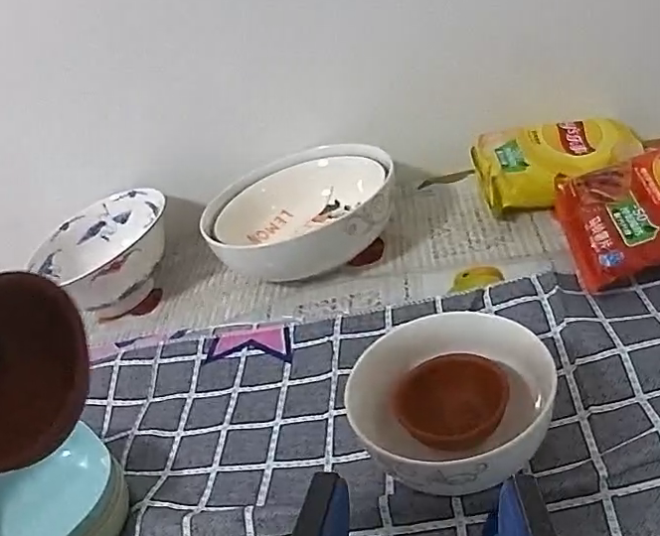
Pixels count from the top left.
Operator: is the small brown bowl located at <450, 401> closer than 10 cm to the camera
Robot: No.
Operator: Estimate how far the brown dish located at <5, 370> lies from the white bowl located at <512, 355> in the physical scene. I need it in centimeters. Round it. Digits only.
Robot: 28
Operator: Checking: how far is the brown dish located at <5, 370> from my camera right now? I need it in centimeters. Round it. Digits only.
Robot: 19
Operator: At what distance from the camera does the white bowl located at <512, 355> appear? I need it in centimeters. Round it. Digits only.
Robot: 36
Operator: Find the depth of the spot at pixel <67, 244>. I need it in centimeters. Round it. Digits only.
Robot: 70
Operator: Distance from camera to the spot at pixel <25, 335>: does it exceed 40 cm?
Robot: No.
